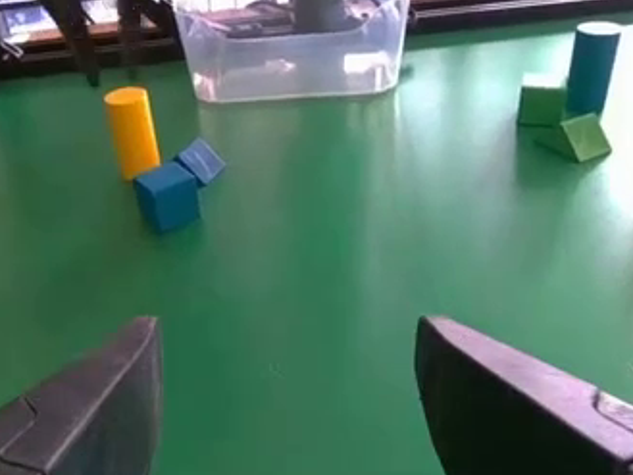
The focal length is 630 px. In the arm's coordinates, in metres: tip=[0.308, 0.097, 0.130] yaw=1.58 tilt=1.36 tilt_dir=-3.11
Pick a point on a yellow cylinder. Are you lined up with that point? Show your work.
Yellow cylinder: pixel (131, 131)
Going straight down, the gripper lands: below the picture
Gap right in the picture ≈ -0.096 m
Gap up in the picture ≈ 0.325 m
Picture right, in the arm's axes = (cos(yaw), sin(yaw)) = (cos(1.58), sin(1.58)) = (-0.009, 1.000)
Picture up, in the arm's axes = (-sin(yaw), cos(yaw)) = (-1.000, -0.009)
Move = gap right · picture right + gap up · picture up = -0.096 · (-0.009, 1.000) + 0.325 · (-1.000, -0.009) = (-0.324, -0.099) m
Target = tip + move = (0.308, 0.097) + (-0.324, -0.099) = (-0.016, -0.002) m
Length of the move = √((-0.324)² + (-0.099)²) = 0.339 m
Lined up (within 0.02 m)? 0.339 ≥ 0.02, so no
